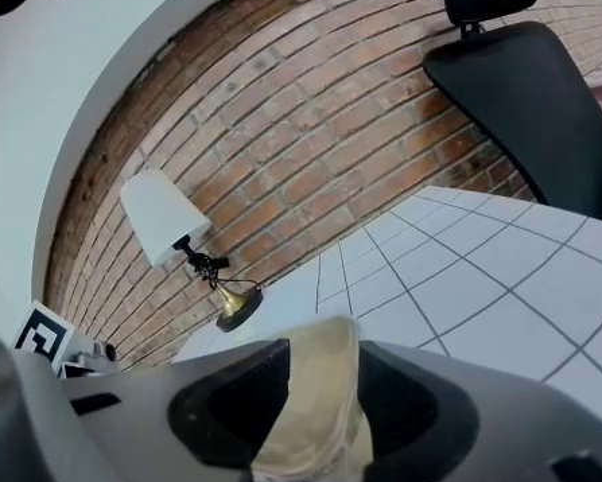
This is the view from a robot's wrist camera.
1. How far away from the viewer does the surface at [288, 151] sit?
44.4cm
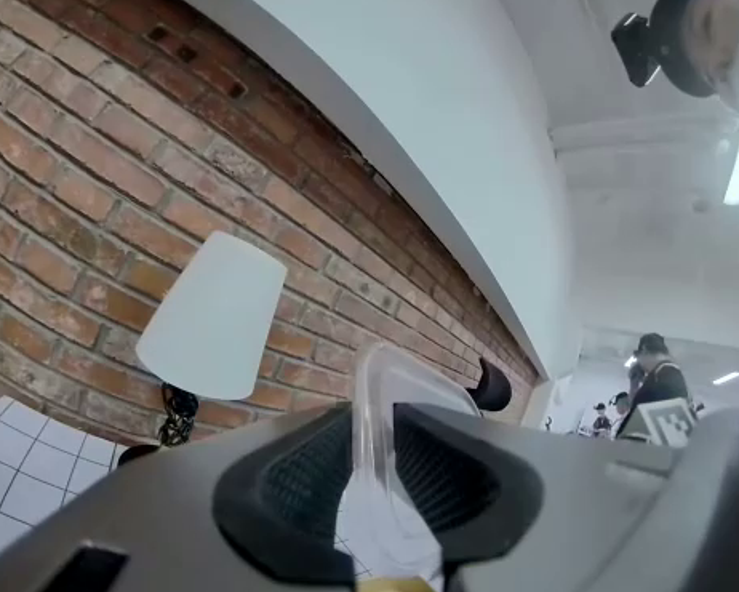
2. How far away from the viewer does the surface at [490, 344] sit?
113.2cm
